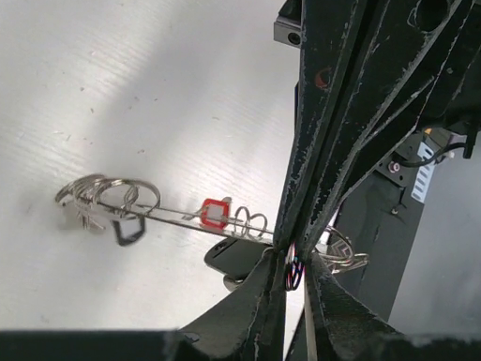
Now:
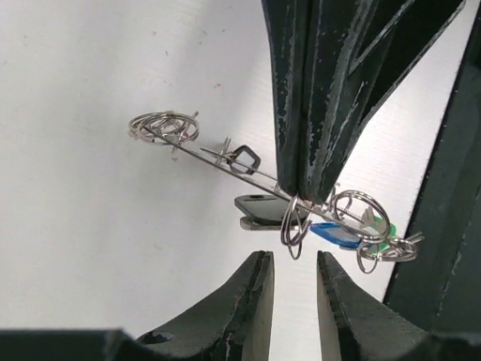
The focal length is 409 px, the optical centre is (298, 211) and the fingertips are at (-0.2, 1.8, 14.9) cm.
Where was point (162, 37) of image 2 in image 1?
[90, 95]
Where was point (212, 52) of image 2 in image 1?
[141, 118]
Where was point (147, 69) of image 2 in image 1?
[68, 124]
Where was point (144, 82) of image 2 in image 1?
[63, 136]
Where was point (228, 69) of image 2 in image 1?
[154, 137]
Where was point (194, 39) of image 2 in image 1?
[124, 103]
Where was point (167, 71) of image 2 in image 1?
[89, 129]
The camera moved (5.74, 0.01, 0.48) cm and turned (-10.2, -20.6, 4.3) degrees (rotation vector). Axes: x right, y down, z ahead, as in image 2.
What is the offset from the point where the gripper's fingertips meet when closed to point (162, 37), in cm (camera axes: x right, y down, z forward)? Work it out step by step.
In image 1: (90, 95)
Lens distortion: small
Corrected for the turn = (90, 95) rotated by (10.2, 20.6, -4.3) degrees = (236, 39)
Parallax in x = 236 - 162 = 74 px
Pixels from centre = 236 - 298 = -62 px
Depth = (focal length * move right - pixels from centre * move ahead) / parallax = (409 * 5.74 - (-62) * 0.48) / 74 = (2347.66 - (-29.76)) / 74 = 2377.42 / 74 = 32.1 cm
Right of the camera = (x - centre x) * depth / focal length = (162 - 298) * 32.1 / 409 = -10.7 cm
Down from the camera = (y - centre y) * depth / focal length = (37 - 211) * 32.1 / 409 = -13.7 cm
From the fingertips = (right, down, depth) - fingertips = (-10.7, -13.7, 32.1) - (-0.2, 1.8, 14.9) = (-10.5, -15.5, 17.2) cm
Between the fingers? no
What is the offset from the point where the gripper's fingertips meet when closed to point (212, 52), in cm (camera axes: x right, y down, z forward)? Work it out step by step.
In image 1: (141, 118)
Lens distortion: small
Corrected for the turn = (141, 118) rotated by (10.2, 20.6, -4.3) degrees = (282, 53)
Parallax in x = 282 - 212 = 70 px
Pixels from centre = 282 - 298 = -16 px
Depth = (focal length * move right - pixels from centre * move ahead) / parallax = (409 * 5.74 - (-16) * 0.48) / 70 = (2347.66 - (-7.68)) / 70 = 2355.34 / 70 = 33.6 cm
Right of the camera: about -7.2 cm
Down from the camera: about -13.2 cm
From the fingertips = (right, down, depth) - fingertips = (-7.2, -13.2, 33.6) - (-0.2, 1.8, 14.9) = (-7.0, -15.0, 18.7) cm
Between the fingers? no
